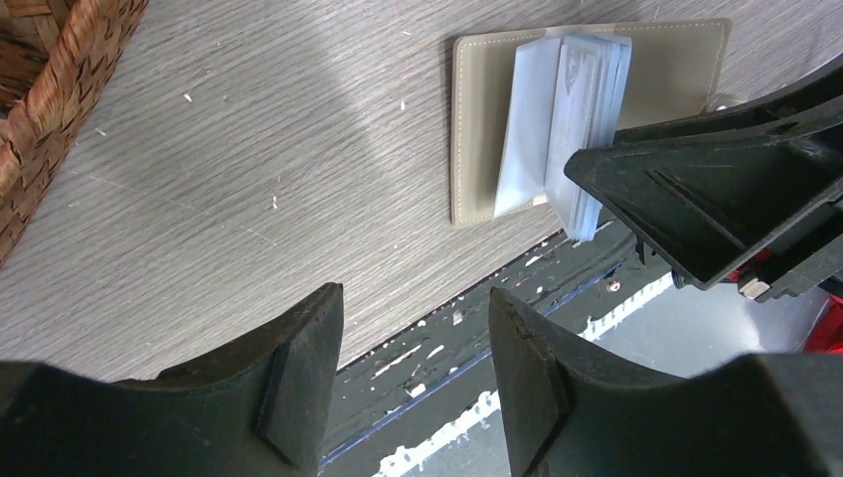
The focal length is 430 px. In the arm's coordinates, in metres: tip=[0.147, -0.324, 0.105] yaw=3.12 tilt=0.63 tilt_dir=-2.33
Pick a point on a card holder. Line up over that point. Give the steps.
Card holder: at (677, 47)
Going straight down, the gripper lands at: (339, 211)
Offset right in the image: about 0.226 m
Offset up in the image: about 0.080 m
Image right, in the arm's axes = (cos(yaw), sin(yaw)) = (cos(3.12), sin(3.12)) = (-1.000, 0.022)
Image up, in the arm's axes = (-sin(yaw), cos(yaw)) = (-0.022, -1.000)
Move = offset right * image right + offset up * image up = 0.226 * (-1.000, 0.022) + 0.080 * (-0.022, -1.000) = (-0.228, -0.075) m
Target = tip + move = (0.147, -0.324) + (-0.228, -0.075) = (-0.081, -0.399) m
Distance to move = sqrt((-0.228)^2 + (-0.075)^2) = 0.240 m
Lined up to begin with (within 0.02 m)? 0.240 >= 0.02, so no
